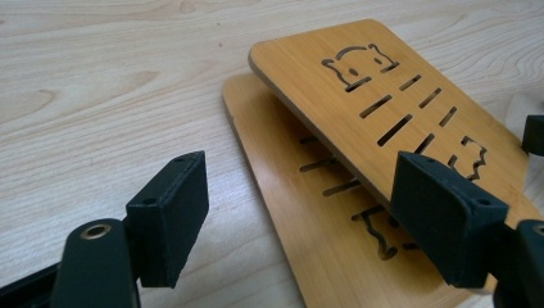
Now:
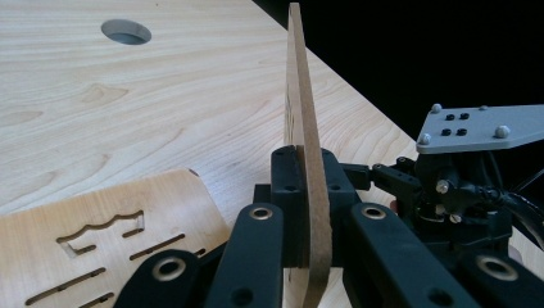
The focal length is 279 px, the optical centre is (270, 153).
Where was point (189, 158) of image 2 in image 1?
hidden
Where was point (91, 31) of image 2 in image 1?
out of view
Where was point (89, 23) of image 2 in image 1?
out of view
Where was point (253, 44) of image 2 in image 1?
out of view
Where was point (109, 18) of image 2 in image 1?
out of view
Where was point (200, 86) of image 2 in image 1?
out of view
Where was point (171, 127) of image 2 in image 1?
hidden
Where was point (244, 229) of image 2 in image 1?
on the gripper
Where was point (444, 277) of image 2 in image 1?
on the gripper
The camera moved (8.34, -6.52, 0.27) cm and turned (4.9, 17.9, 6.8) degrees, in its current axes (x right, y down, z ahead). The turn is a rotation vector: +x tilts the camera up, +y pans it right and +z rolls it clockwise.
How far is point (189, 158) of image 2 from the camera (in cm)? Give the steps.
Match in image 1: hidden, so can't triangulate
Depth ≈ 23.0 cm
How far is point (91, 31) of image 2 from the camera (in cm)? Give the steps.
Match in image 1: out of view, so can't triangulate
Depth ≈ 28.3 cm
